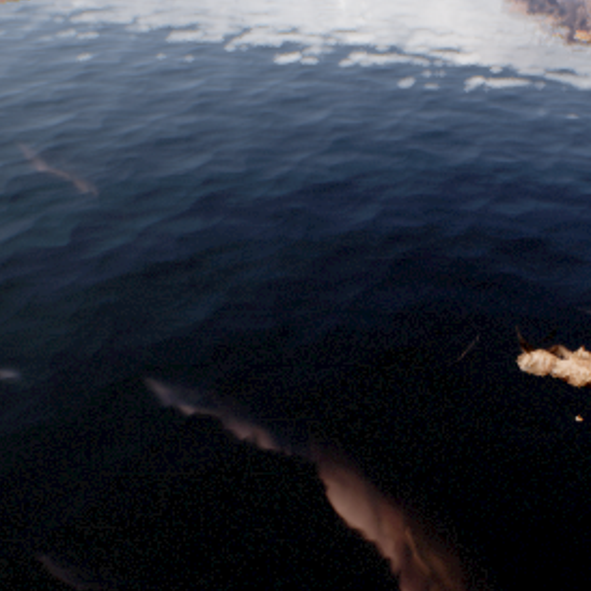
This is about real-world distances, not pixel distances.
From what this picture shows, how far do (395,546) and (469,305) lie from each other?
22.7 m

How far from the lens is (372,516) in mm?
31578

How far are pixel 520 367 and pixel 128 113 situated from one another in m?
60.9

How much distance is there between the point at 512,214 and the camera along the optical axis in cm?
6148

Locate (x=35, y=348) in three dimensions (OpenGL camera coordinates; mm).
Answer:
(-15305, -3636, -45736)

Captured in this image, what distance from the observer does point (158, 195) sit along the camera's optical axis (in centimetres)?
6645

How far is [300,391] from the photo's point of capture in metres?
40.4

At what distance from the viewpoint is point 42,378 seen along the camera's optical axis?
1689 inches

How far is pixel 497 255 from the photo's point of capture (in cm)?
5466

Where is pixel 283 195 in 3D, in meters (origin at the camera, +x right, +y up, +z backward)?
(-0.50, 8.60, -66.00)

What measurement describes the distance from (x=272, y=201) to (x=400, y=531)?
39.5 metres

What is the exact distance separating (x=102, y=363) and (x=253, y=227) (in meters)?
20.6

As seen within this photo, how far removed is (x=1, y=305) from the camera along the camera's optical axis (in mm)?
50480

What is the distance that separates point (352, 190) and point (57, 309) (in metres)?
29.1

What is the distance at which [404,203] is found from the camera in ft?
210

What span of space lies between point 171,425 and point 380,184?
37570mm

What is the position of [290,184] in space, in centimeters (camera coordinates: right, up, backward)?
(9, 989, -6823)

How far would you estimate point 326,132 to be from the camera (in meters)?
81.4
